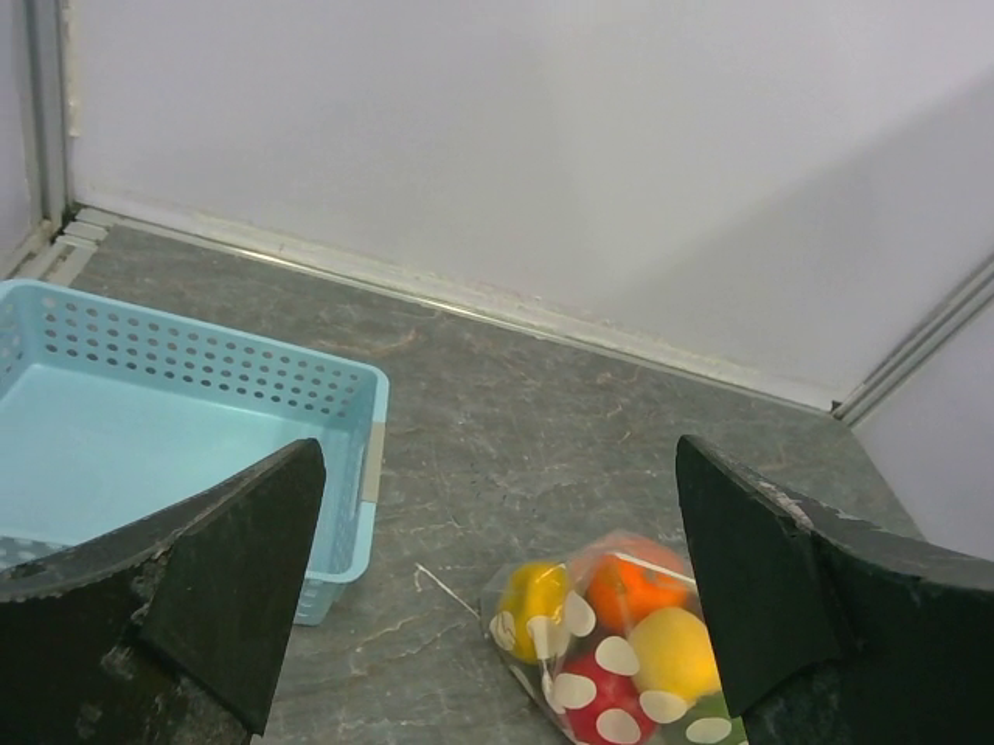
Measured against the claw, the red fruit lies right.
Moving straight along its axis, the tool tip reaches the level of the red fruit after 0.3in.
